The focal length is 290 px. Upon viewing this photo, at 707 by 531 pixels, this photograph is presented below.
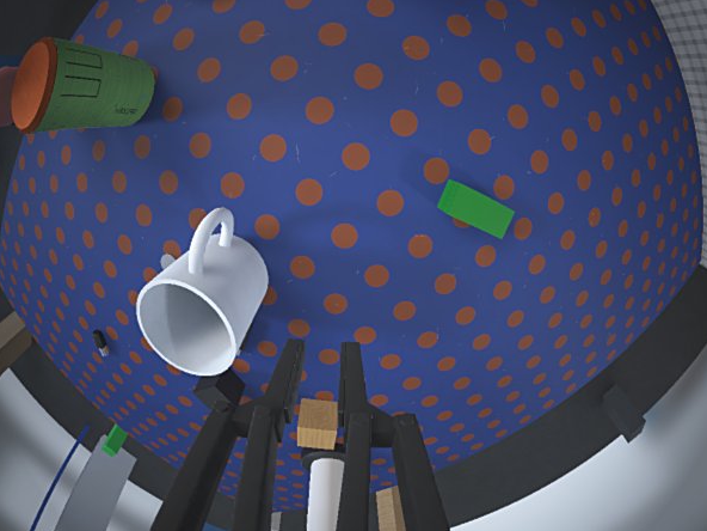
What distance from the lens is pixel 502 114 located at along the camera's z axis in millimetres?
198

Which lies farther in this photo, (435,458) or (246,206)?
(435,458)

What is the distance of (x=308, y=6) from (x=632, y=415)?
278.8 cm

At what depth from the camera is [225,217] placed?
0.183 m

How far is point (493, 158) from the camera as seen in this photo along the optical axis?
8.44 inches

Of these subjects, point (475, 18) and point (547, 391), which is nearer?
point (475, 18)

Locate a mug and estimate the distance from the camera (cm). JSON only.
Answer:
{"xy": [191, 317], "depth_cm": 22.7}

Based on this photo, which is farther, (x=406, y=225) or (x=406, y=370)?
(x=406, y=370)

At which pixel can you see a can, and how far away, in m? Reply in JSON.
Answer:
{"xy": [100, 102], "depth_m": 0.123}

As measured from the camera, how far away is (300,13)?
0.163 m

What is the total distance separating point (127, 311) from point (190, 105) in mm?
249

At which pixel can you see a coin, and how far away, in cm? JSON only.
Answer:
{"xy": [167, 261], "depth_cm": 24.3}

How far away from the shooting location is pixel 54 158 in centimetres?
18.8

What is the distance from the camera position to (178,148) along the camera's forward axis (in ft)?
0.669

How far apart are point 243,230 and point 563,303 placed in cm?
35.9

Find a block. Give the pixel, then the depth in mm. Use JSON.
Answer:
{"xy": [475, 208], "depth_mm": 204}

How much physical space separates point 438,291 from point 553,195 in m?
0.152

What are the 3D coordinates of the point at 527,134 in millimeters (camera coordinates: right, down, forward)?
(155, -118, 204)

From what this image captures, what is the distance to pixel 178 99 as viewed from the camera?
0.186m

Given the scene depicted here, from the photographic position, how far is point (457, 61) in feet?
0.594

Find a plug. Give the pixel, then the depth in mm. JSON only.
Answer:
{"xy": [100, 342], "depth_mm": 277}

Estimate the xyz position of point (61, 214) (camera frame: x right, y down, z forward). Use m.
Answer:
(-0.362, -0.062, 0.216)
